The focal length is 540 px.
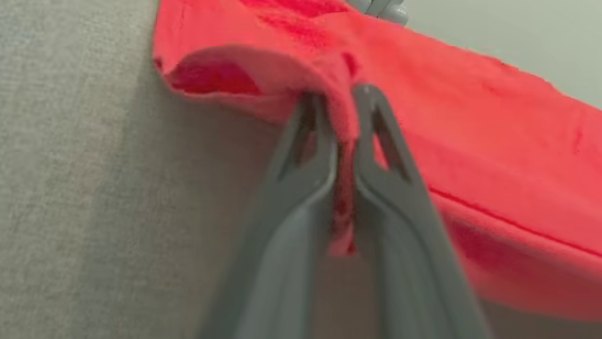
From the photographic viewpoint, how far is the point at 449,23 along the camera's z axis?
31.37 inches

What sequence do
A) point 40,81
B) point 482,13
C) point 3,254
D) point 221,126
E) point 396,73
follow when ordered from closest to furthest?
point 3,254, point 40,81, point 221,126, point 396,73, point 482,13

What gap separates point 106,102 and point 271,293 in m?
0.171

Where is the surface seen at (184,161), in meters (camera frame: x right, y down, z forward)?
(-0.046, -0.004, 0.217)

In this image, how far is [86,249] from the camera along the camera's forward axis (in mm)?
178

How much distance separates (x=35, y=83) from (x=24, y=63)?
0.011 metres

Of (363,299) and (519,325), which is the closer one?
(363,299)

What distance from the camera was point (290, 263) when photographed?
7.2cm

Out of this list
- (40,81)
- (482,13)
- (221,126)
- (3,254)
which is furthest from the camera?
(482,13)

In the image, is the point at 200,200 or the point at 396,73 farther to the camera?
the point at 396,73

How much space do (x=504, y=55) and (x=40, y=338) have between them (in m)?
0.831

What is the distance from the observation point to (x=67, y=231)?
17.8cm

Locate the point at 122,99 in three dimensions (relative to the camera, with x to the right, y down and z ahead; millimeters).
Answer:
(-73, -29, 221)

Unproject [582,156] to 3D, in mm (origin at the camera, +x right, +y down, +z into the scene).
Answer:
(200, -9, 372)

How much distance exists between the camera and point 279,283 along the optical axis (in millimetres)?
69

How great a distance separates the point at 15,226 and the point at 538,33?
2.732 ft

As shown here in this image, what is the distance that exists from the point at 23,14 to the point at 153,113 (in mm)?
71

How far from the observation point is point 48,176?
0.186m

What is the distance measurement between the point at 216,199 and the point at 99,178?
0.044 metres

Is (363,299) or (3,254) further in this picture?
(363,299)

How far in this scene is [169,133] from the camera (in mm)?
221

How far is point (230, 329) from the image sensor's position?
63mm

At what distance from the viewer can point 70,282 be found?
171 millimetres
